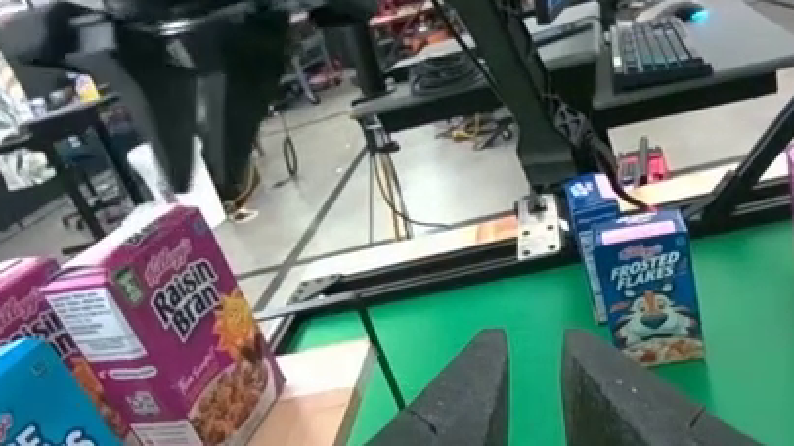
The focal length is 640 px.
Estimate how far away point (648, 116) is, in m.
1.048
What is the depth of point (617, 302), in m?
0.507
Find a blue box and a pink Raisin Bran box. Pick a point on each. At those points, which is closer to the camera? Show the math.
Blue box: pixel (642, 259), depth ≈ 48.6 cm
Pink Raisin Bran box: pixel (147, 300), depth ≈ 29.5 cm
Depths: 29.5 < 48.6
Answer: pink Raisin Bran box
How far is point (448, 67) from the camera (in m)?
1.151
